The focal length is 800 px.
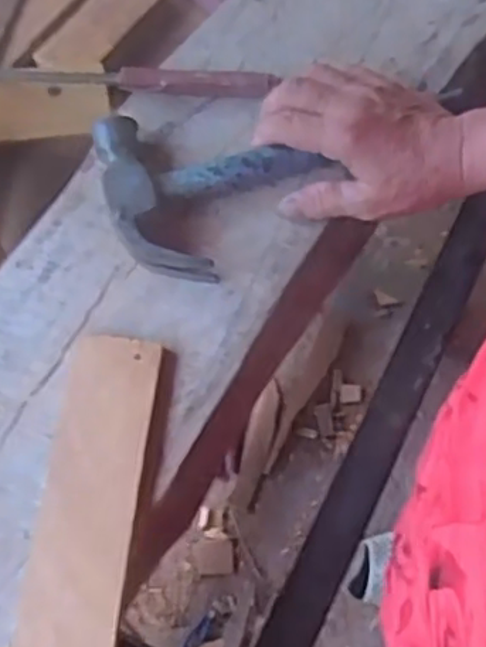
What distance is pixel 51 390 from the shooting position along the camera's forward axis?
47.5 centimetres

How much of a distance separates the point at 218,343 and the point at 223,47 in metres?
0.213

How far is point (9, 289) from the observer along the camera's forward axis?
497 millimetres

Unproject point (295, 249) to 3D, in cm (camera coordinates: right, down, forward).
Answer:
(3.2, -4.6, 48.7)

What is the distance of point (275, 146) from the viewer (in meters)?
0.484

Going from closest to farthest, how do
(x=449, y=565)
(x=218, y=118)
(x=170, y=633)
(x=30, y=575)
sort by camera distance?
(x=449, y=565) → (x=30, y=575) → (x=218, y=118) → (x=170, y=633)

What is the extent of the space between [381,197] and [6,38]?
32.3 cm

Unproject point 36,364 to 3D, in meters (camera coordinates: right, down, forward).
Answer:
(-0.120, 0.023, 0.480)

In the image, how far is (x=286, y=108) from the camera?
472 mm

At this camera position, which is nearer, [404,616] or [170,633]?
[404,616]

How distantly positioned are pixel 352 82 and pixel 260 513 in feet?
2.749

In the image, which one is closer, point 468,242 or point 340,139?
point 340,139

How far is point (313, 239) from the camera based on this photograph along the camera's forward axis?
0.488m

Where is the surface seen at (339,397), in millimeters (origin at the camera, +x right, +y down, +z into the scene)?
(151, 113, 1248)

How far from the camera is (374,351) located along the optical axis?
1.264 m

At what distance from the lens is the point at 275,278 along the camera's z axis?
1.576 ft

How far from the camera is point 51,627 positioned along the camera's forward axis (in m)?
0.417

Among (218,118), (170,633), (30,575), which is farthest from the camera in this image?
(170,633)

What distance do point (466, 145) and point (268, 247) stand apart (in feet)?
0.436

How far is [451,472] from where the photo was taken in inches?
11.37

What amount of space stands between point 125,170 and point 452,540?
0.984 ft

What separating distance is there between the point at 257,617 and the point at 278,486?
7.11 inches

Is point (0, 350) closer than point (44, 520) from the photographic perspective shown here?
No
